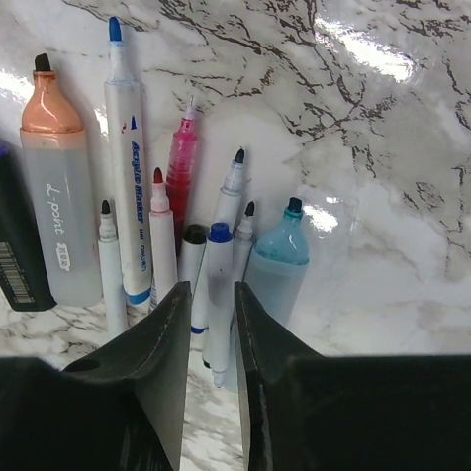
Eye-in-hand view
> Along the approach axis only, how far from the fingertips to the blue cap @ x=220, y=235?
Roughly 19 mm.
